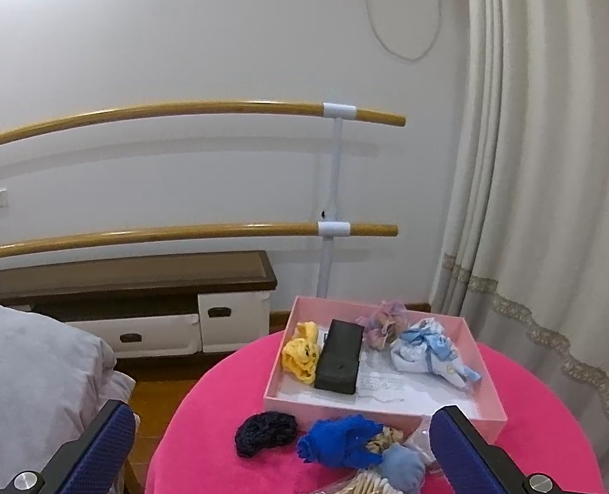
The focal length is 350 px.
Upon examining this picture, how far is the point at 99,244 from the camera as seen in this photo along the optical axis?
1227mm

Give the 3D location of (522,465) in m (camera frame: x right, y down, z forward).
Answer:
(0.299, 0.271, 0.343)

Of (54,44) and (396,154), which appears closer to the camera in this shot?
(54,44)

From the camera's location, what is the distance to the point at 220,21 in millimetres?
1288

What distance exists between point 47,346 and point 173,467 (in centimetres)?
37.9

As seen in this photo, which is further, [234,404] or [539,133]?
[539,133]

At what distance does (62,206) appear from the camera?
1406 millimetres

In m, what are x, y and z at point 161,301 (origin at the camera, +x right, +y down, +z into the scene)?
(-0.601, 0.221, 1.422)

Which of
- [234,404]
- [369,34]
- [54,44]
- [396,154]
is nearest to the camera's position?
[234,404]

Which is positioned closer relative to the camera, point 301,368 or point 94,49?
point 301,368

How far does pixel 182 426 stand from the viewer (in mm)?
403

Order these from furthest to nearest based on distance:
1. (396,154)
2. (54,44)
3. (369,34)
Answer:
(396,154) > (369,34) > (54,44)

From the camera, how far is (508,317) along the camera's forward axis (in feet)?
4.47

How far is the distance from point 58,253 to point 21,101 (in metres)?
0.78

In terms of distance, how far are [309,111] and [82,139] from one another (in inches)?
38.89

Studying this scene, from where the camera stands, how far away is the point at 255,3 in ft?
4.23

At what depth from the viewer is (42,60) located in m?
1.10

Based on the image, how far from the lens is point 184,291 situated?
1.37 meters

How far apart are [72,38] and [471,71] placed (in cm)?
172.8

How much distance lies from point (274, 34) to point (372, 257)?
1237mm

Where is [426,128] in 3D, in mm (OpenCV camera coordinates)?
(622, -625, 1704)

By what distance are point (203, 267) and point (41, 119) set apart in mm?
1038

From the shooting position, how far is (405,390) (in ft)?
1.59
